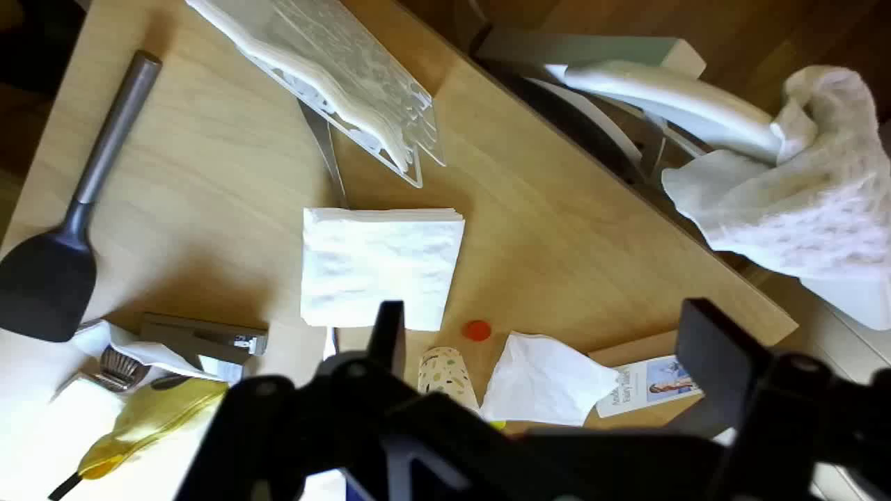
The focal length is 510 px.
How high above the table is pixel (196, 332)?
16 millimeters
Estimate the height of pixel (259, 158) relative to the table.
0 millimeters
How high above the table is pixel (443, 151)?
0 millimeters
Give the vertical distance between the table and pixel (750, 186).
142 millimeters
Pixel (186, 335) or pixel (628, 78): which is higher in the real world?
pixel (628, 78)
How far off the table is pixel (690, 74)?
150 millimeters
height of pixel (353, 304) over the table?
21 millimeters
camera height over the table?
497 millimeters
